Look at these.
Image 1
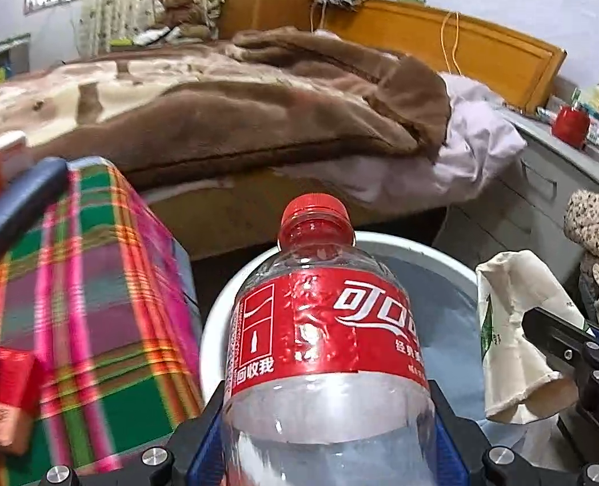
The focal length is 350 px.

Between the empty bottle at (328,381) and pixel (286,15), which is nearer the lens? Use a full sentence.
Between pixel (286,15) and the empty bottle at (328,381), the one that comes first in depth is the empty bottle at (328,381).
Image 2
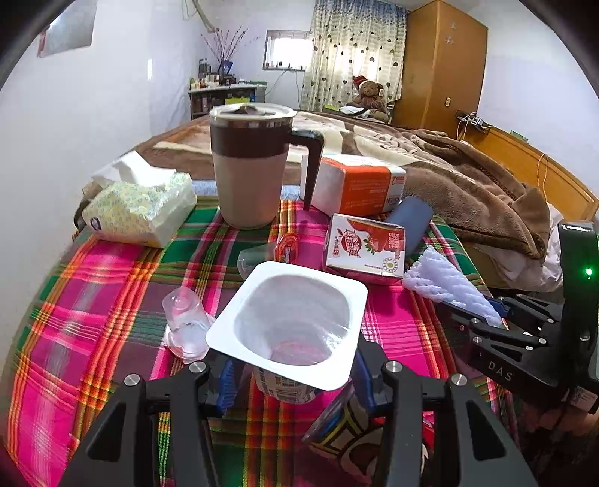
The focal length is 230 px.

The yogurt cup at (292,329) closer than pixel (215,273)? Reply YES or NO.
YES
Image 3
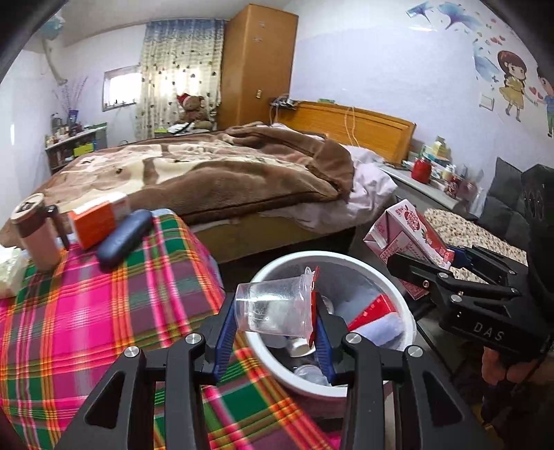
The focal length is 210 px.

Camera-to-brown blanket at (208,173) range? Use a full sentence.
From where the picture was taken, the brown blanket at (208,173) is about 25.3 in away.
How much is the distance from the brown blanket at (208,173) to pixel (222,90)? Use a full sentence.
Measured in 3D, the distance from the brown blanket at (208,173) to pixel (222,90) is 81.4 in.
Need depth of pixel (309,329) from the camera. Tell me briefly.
Pixel (309,329) sits 3.9 in from the camera.
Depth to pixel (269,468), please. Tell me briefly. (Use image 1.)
The z-distance from the camera to pixel (269,468) is 2.7 in.
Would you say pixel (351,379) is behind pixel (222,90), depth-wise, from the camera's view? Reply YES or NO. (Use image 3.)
NO
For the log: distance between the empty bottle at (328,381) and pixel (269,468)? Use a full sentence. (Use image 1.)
Going straight from the empty bottle at (328,381) to pixel (269,468) covers 1.0 in.
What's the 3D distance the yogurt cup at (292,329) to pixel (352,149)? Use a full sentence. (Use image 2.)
The distance of the yogurt cup at (292,329) from pixel (352,149) is about 31.8 in.
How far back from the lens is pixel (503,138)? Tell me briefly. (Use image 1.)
The distance between the lens and pixel (503,138) is 23.8 in.
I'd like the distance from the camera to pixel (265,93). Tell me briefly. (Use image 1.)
The camera is separated from pixel (265,93) by 25.6 in.
